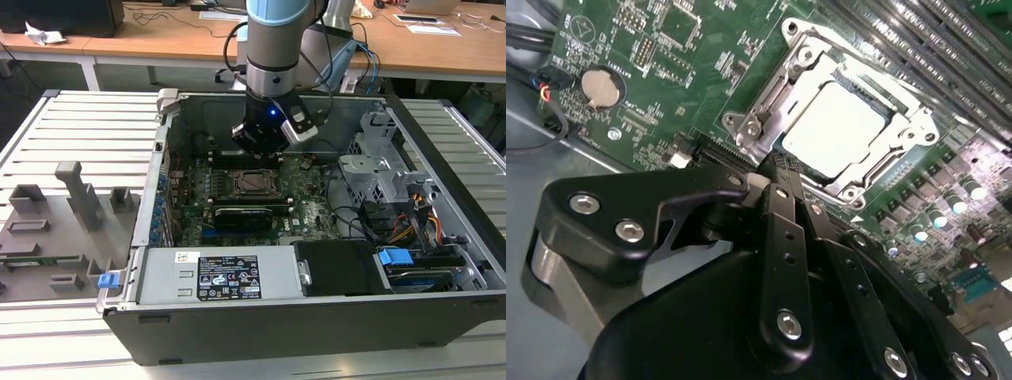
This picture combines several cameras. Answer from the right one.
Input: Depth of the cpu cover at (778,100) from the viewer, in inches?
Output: around 6.2 in
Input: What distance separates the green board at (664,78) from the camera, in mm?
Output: around 164 mm
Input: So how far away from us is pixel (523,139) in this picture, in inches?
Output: around 6.6 in
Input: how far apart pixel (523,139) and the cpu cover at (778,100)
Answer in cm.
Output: around 13.9 cm
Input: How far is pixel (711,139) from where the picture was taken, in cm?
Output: around 18.0 cm
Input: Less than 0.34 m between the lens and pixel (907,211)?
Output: yes
